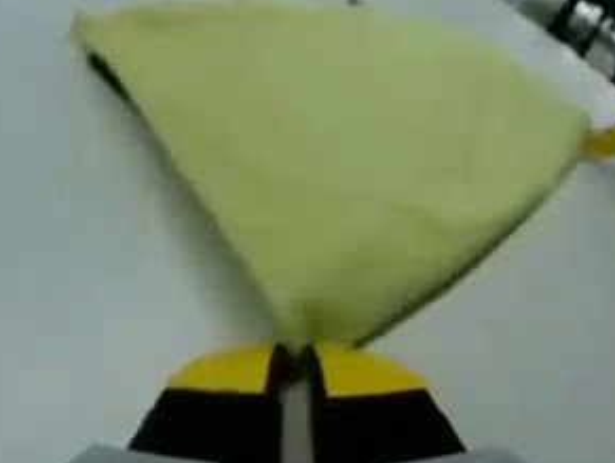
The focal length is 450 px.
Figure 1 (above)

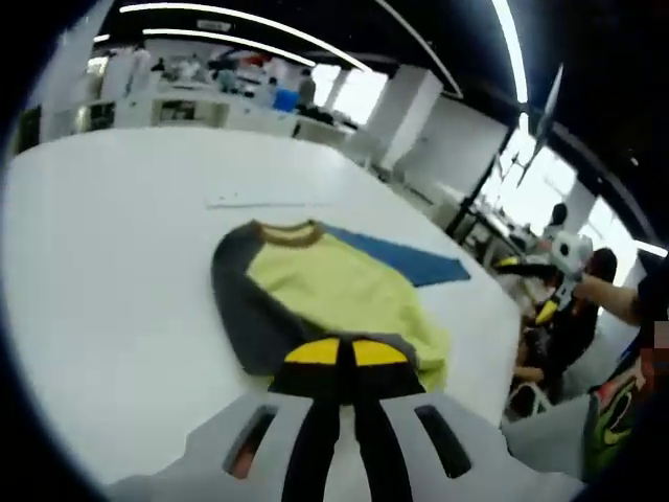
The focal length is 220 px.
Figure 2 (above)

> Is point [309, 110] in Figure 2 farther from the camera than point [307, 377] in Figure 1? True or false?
True.
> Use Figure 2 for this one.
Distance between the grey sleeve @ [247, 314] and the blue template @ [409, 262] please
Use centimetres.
36.3 centimeters.
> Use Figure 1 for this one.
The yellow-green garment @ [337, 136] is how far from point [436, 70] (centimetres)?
14.6 centimeters.
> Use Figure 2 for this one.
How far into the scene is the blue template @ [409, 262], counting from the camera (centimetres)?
46.9 centimeters.
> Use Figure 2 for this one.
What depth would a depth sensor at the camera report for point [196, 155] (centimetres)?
46.5 centimeters.
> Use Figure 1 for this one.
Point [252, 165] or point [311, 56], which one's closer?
Point [252, 165].
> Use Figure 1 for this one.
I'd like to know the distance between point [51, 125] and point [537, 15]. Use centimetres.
227.5 centimeters.
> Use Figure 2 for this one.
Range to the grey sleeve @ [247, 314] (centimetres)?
19.9 centimeters.
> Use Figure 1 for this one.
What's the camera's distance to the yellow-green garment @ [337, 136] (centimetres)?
19.5 centimeters.
